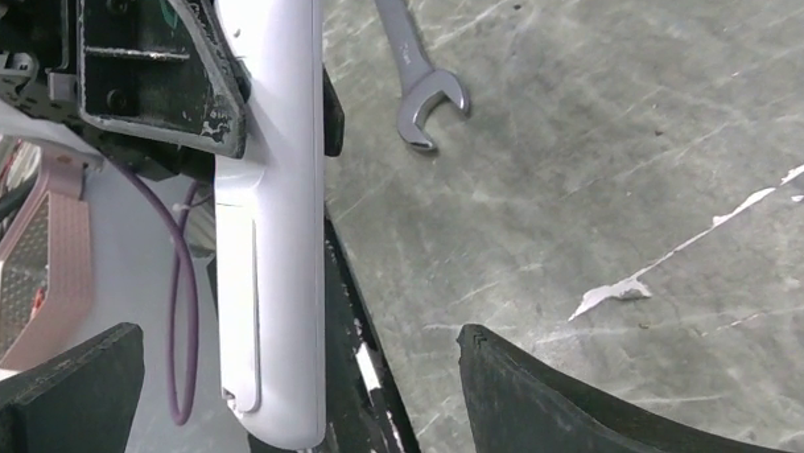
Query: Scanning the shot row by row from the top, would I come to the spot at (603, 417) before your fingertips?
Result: No.
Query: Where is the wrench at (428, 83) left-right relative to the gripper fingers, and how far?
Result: My estimate is 0.070 m to the right.
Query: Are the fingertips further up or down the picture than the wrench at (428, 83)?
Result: In the picture, the fingertips appear further down.
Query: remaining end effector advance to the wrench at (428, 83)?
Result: Looks like 0.225 m.
